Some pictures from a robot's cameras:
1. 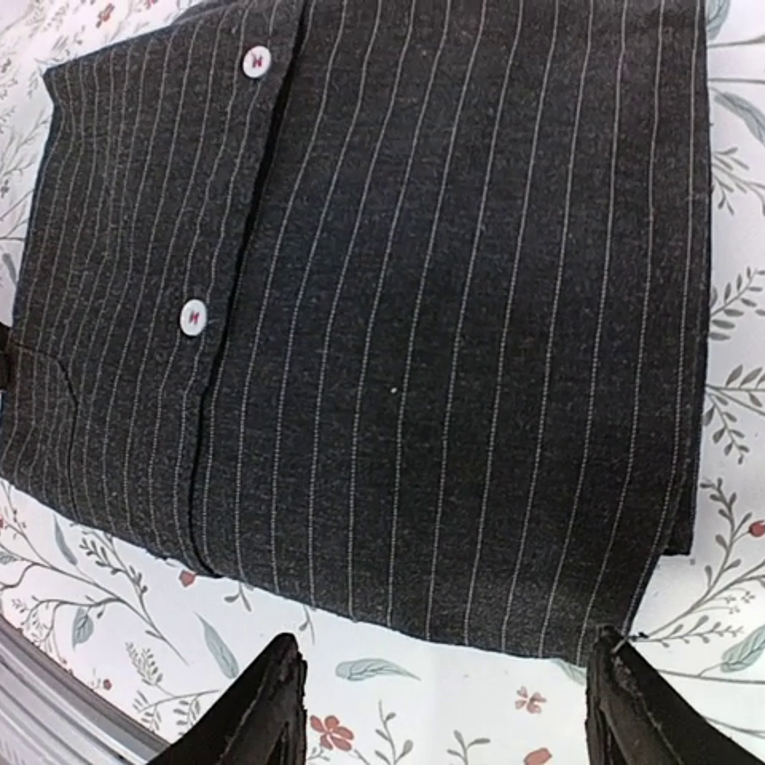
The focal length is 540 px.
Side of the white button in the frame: left.
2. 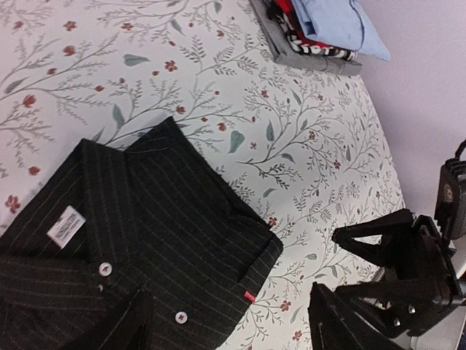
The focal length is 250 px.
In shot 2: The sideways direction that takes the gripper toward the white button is left.
